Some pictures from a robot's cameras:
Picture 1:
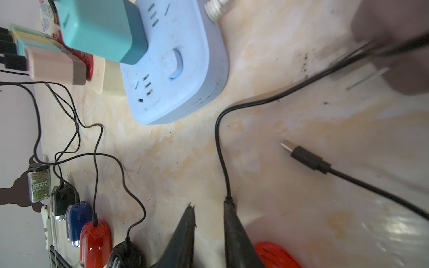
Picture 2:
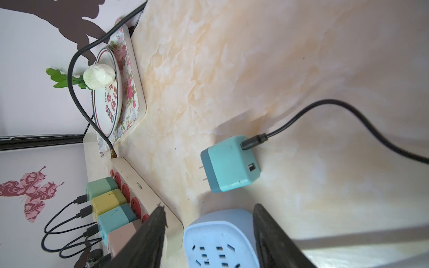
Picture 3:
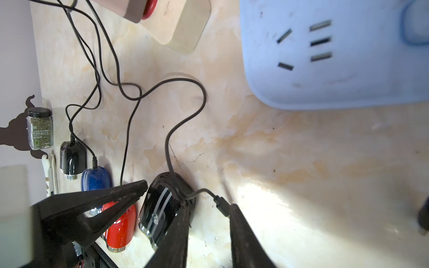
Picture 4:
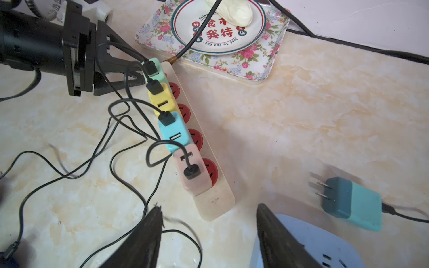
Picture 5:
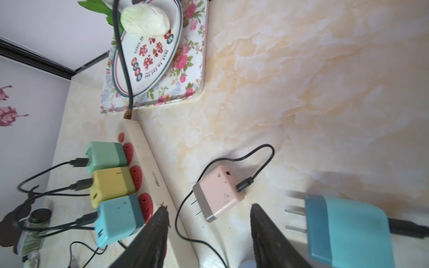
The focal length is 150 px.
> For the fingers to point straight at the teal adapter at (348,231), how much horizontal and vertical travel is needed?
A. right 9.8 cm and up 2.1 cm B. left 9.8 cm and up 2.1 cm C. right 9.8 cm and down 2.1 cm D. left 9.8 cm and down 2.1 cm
C.
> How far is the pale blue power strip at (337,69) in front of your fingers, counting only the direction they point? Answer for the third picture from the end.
0.7 cm
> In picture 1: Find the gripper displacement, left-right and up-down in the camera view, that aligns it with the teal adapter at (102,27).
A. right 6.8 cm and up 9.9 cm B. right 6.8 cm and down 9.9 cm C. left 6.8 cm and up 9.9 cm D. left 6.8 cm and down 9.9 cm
C.
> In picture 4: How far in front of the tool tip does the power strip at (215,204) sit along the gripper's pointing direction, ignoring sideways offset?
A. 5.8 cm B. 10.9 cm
A.
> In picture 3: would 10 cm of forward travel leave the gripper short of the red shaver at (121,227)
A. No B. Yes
A.
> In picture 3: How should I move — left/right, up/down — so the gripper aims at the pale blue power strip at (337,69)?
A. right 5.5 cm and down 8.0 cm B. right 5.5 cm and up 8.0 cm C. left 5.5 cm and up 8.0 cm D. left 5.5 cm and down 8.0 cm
B.
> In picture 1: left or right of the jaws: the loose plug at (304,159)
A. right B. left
A.
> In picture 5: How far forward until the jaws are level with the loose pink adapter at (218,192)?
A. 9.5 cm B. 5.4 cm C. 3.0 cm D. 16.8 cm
B.
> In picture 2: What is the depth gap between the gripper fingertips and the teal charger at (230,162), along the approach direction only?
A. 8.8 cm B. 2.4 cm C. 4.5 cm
C.
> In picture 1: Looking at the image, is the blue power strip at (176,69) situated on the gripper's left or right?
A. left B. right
A.
